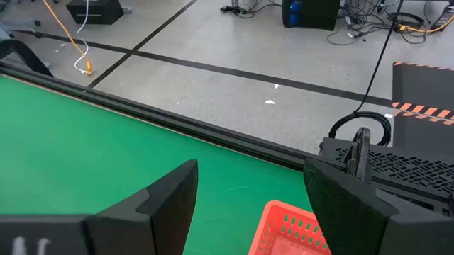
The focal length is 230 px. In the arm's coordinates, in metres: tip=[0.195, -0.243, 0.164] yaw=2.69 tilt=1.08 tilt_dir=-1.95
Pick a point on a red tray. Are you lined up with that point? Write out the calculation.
Red tray: pixel (291, 230)
Going straight down, the gripper lands at: (257, 237)
Offset right in the image ≈ 0.034 m
Offset up in the image ≈ 0.015 m
Image right, in the arm's axes = (cos(yaw), sin(yaw)) = (cos(2.69), sin(2.69)) = (-0.900, 0.436)
Image up, in the arm's axes = (-sin(yaw), cos(yaw)) = (-0.436, -0.900)
Move = offset right × image right + offset up × image up = 0.034 × (-0.900, 0.436) + 0.015 × (-0.436, -0.900) = (-0.037, 0.001) m
Goal = tip + move = (0.195, -0.243) + (-0.037, 0.001) = (0.158, -0.242) m
Length of the move = √((-0.037)² + 0.001²) = 0.037 m
Lined up (within 0.02 m)? 0.037 ≥ 0.02, so no
